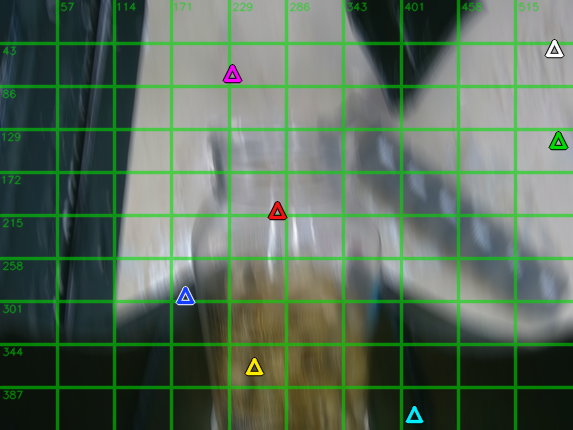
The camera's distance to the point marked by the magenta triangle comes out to 28.2 cm.
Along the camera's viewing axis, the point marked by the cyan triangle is 7.6 cm out.
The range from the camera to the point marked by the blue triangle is 9.8 cm.
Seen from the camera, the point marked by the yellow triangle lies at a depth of 8.4 cm.
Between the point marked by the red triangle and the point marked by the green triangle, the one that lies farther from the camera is the point marked by the green triangle.
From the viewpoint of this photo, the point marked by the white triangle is 28.3 cm away.
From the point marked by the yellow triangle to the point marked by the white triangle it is 34.5 cm.
